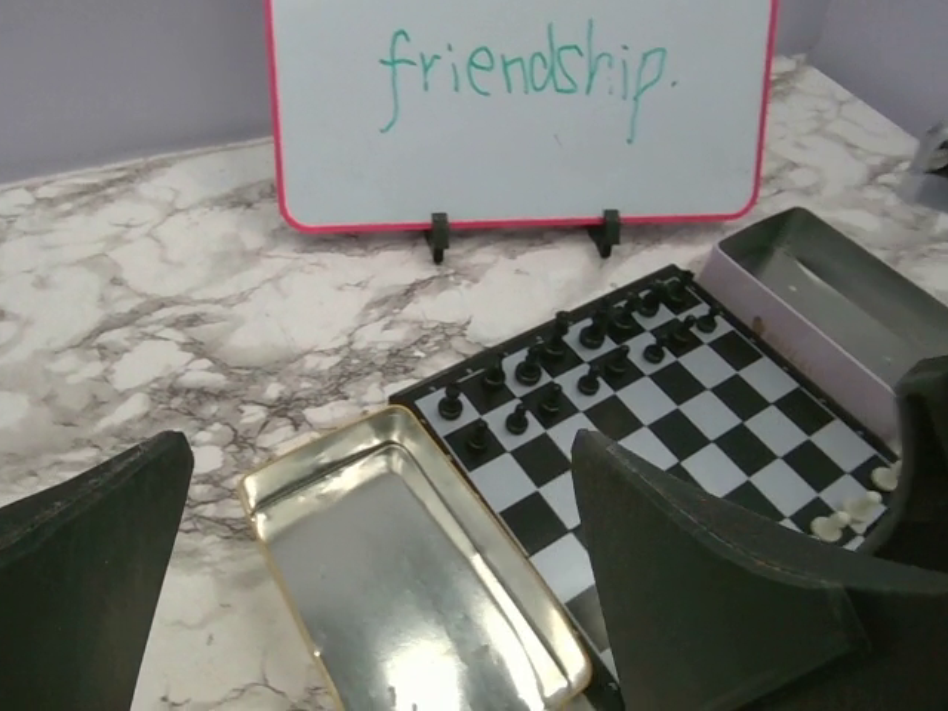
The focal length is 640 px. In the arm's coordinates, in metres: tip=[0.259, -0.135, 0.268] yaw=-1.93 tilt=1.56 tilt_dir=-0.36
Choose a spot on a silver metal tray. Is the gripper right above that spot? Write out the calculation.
Silver metal tray: pixel (428, 613)
Where the gripper would land: (368, 696)
Offset right in the image: about 0.034 m
Offset up in the image: about 0.044 m
Image right, in the arm's axes = (cos(yaw), sin(yaw)) = (cos(-1.93), sin(-1.93)) = (-0.352, -0.936)
Image up, in the arm's axes = (-sin(yaw), cos(yaw)) = (0.936, -0.352)
Move = offset right * image right + offset up * image up = 0.034 * (-0.352, -0.936) + 0.044 * (0.936, -0.352) = (0.029, -0.047) m
New position = tip + move = (0.259, -0.135) + (0.029, -0.047) = (0.288, -0.182) m
Distance to move = sqrt(0.029^2 + (-0.047)^2) = 0.055 m
Lined up (within 0.02 m)? 0.055 >= 0.02, so no
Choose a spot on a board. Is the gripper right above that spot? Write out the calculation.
Board: pixel (498, 111)
Where the gripper would land: (368, 696)
Offset right in the image: about 0.092 m
Offset up in the image: about 0.415 m
Image right, in the arm's axes = (cos(yaw), sin(yaw)) = (cos(-1.93), sin(-1.93)) = (-0.352, -0.936)
Image up, in the arm's axes = (-sin(yaw), cos(yaw)) = (0.936, -0.352)
Move = offset right * image right + offset up * image up = 0.092 * (-0.352, -0.936) + 0.415 * (0.936, -0.352) = (0.356, -0.232) m
New position = tip + move = (0.259, -0.135) + (0.356, -0.232) = (0.615, -0.367) m
Distance to move = sqrt(0.356^2 + (-0.232)^2) = 0.425 m
Lined up (within 0.02 m)? 0.425 >= 0.02, so no
